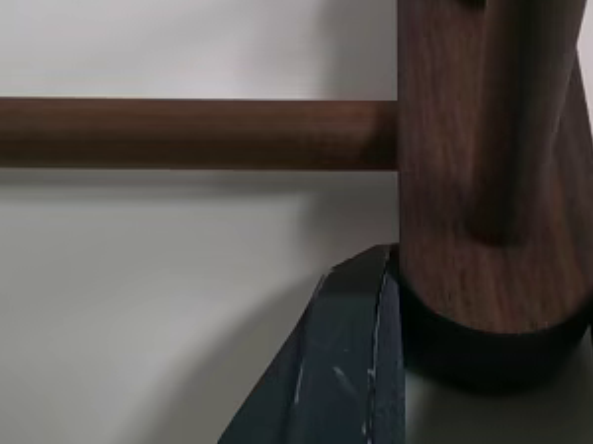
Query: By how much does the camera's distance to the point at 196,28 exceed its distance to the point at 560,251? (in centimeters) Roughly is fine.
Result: 6cm.
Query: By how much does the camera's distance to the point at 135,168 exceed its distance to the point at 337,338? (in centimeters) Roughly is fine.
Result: 5cm.
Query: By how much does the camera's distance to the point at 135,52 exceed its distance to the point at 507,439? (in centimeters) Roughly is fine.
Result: 5cm.
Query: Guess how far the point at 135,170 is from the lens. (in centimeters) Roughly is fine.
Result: 12cm.
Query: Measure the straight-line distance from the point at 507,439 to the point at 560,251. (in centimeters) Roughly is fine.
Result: 3cm.
